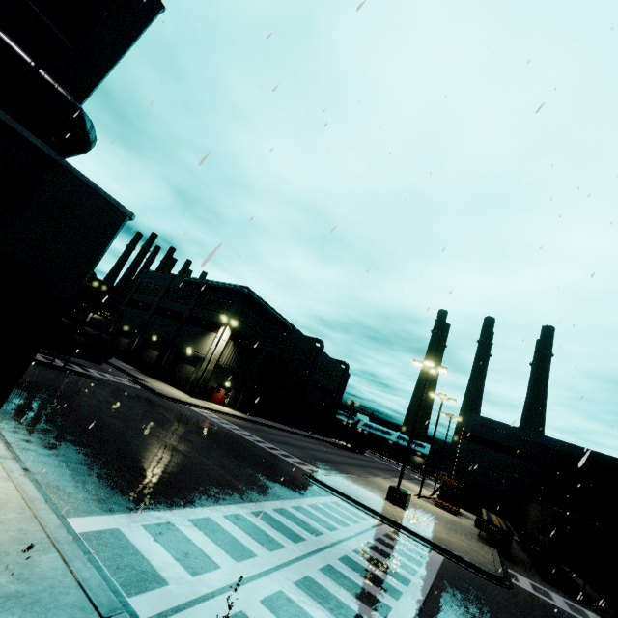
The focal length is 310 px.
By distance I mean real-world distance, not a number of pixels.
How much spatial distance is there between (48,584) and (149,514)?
3.62m

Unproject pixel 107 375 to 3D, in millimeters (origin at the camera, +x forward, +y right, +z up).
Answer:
(27766, -18091, -5944)

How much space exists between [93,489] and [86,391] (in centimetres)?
1271

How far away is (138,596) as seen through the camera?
4988 millimetres

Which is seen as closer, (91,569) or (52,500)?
(91,569)

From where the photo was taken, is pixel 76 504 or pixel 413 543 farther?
pixel 413 543

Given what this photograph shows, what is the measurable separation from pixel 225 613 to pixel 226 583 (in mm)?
837

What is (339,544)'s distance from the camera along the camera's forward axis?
1068 centimetres

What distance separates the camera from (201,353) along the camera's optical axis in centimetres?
3816

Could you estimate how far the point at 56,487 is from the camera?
7.08 metres

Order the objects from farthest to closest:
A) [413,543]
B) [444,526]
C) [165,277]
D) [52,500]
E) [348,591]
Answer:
[165,277], [444,526], [413,543], [348,591], [52,500]

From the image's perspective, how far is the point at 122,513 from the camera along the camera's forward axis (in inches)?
281

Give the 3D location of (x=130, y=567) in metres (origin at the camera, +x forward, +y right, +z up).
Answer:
(5.55, -3.20, -4.64)

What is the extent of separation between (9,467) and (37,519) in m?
2.02

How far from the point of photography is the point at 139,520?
7105mm

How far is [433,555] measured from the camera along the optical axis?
1385 centimetres

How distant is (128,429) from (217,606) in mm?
10685

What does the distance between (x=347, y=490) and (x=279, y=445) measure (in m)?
10.5

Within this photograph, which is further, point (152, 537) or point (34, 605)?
point (152, 537)

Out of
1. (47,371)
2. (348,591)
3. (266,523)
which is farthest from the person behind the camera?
(47,371)

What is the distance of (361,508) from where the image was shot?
1684 centimetres

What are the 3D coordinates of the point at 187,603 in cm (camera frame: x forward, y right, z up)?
(525, -206, -501)

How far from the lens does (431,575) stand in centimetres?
1136
